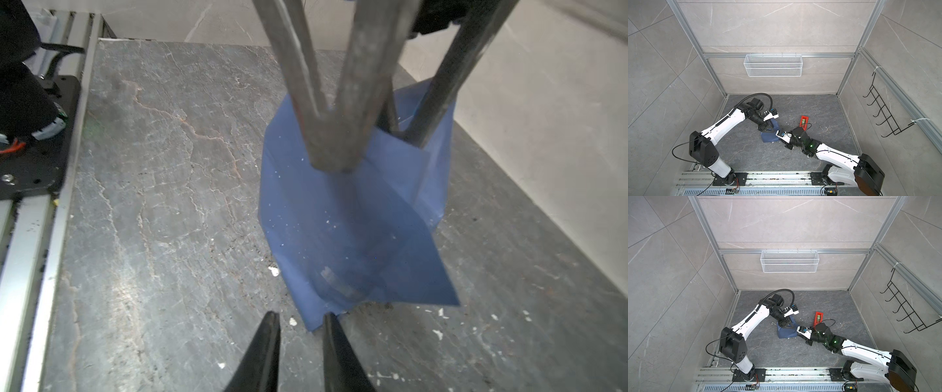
The z-distance from the camera to the spot at pixel (230, 56) is forty-six centimetres.
The spot at pixel (486, 334) sits twenty-six centimetres from the camera.
Of the pair the spot at pixel (249, 340) and the spot at pixel (193, 202), the one farther out is the spot at pixel (193, 202).
